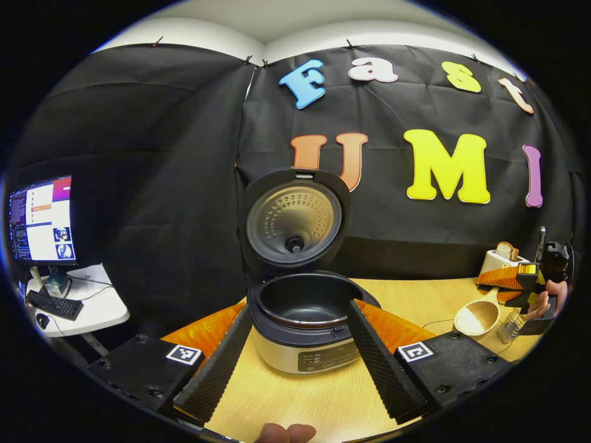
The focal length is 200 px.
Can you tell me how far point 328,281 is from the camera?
1.274 feet

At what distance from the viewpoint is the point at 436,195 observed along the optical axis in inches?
20.45

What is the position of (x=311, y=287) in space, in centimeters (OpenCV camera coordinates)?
(3.4, 16.2, 40.1)

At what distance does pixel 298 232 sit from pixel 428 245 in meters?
0.479

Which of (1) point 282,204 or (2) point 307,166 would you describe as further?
(2) point 307,166

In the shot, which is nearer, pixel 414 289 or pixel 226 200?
pixel 414 289

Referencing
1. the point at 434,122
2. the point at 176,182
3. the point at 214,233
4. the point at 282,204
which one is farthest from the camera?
the point at 214,233

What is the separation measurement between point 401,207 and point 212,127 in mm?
881

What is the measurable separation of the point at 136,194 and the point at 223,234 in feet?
1.486

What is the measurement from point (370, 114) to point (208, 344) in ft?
2.758

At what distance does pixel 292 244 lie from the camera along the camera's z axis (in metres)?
0.384

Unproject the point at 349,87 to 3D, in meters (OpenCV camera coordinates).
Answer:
(0.228, -0.668, 0.631)

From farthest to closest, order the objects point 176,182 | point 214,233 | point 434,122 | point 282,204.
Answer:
1. point 214,233
2. point 176,182
3. point 434,122
4. point 282,204

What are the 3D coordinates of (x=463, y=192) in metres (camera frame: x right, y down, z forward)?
(0.560, -0.115, 0.465)

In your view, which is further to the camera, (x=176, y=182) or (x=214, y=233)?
(x=214, y=233)

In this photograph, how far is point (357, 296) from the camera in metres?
0.312

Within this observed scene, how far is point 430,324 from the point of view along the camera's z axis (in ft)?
1.106

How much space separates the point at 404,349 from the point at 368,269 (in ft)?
2.126

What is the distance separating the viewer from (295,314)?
1.279 ft

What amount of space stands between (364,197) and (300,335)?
558 mm

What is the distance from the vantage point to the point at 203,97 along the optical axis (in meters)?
0.668

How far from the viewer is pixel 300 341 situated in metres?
0.205

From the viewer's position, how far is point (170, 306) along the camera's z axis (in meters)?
0.689
